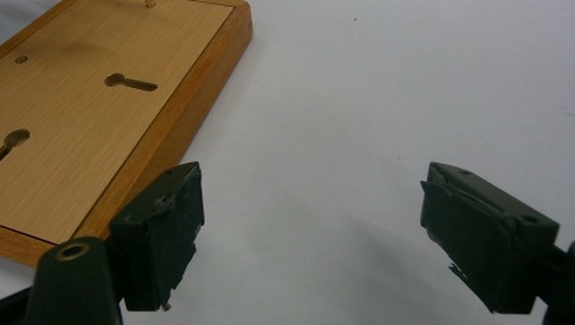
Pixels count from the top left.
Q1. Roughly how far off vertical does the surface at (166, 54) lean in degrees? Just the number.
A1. 89

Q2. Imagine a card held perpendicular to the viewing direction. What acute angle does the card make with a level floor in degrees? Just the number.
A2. 33

